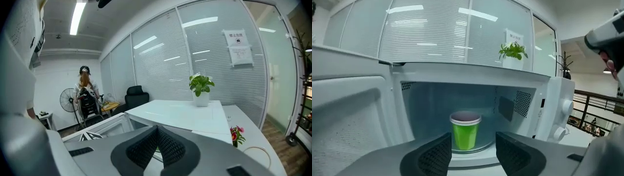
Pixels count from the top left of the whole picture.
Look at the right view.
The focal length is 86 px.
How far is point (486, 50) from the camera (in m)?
1.046
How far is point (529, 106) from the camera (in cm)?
19.5
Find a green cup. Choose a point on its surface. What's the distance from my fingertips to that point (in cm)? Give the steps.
Where the fingertips would meet: pixel (480, 130), depth ≈ 11.0 cm
Green cup: pixel (464, 130), depth ≈ 19.5 cm
Ahead = object depth - fingertip depth = 19.5 - 11.0 = 8.5 cm
Right of the fingertips ≈ -3.0 cm
Down from the fingertips ≈ 4.3 cm
Distance = √(ahead² + right² + down²) = √(8.5² + (-3.0)² + 4.3²) = 10.0 cm
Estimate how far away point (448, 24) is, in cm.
87.7
